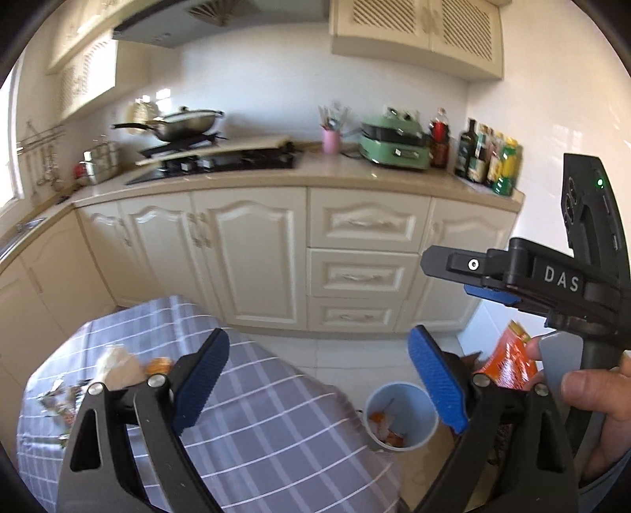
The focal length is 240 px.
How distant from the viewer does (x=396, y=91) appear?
37.65 inches

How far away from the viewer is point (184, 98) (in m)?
0.983

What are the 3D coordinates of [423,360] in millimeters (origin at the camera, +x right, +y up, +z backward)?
(46, -42, -93)

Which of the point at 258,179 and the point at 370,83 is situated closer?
the point at 258,179

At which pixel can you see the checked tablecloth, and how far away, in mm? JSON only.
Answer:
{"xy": [275, 414], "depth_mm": 223}

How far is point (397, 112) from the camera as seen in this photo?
1021 millimetres

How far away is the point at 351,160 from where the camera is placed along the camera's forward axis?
36.06 inches

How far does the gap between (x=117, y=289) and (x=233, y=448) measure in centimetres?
139.0

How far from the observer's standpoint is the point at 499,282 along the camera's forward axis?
0.087 m

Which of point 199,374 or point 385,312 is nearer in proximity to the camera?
point 199,374

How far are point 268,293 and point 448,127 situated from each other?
1085 mm

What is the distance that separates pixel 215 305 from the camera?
105.5 cm

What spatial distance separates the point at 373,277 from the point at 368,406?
18.65 inches

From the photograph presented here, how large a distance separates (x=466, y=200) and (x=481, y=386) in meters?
0.830

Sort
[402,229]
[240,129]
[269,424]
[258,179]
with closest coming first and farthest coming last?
[269,424] → [258,179] → [402,229] → [240,129]

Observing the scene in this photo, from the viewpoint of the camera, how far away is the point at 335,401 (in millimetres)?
245

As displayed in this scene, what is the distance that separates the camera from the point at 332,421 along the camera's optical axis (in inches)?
8.60

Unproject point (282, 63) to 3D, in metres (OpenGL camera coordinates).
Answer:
(-0.173, 1.004, -0.903)
